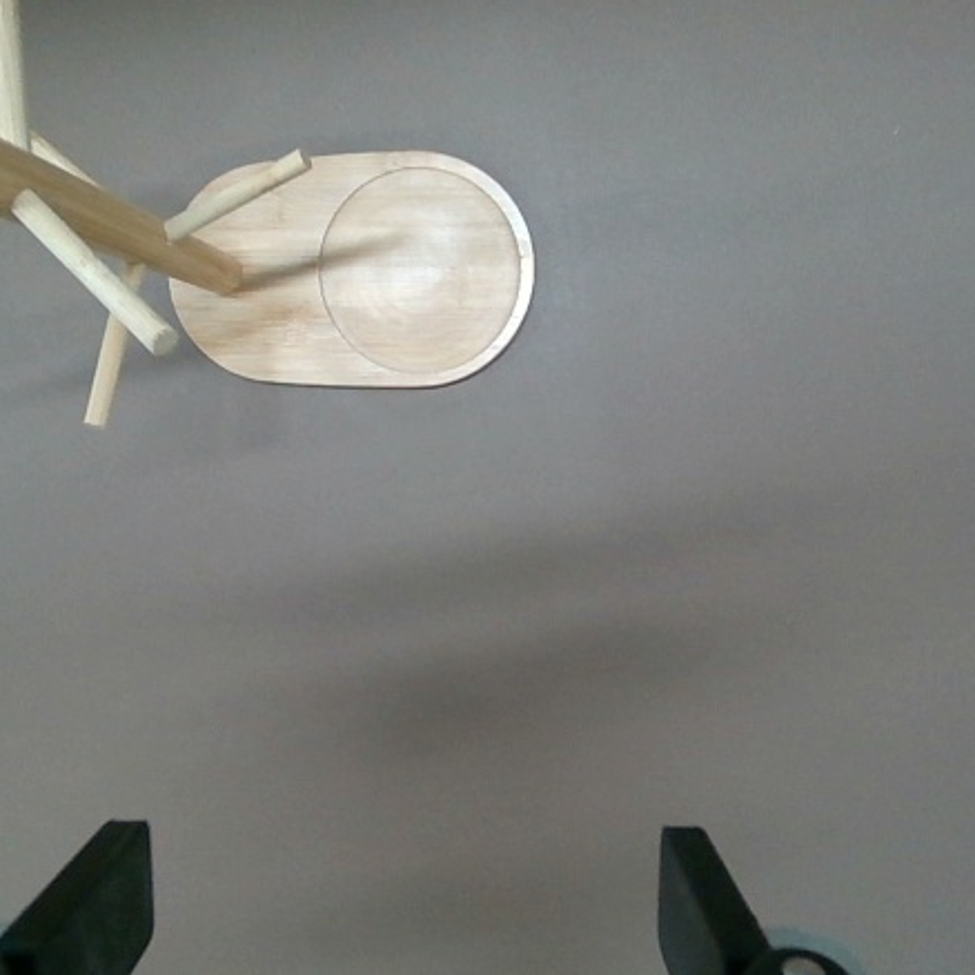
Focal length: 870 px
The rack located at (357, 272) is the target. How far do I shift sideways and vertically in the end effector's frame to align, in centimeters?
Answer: left 5.3, up 17.4
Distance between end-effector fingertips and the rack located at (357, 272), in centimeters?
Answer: 40.6
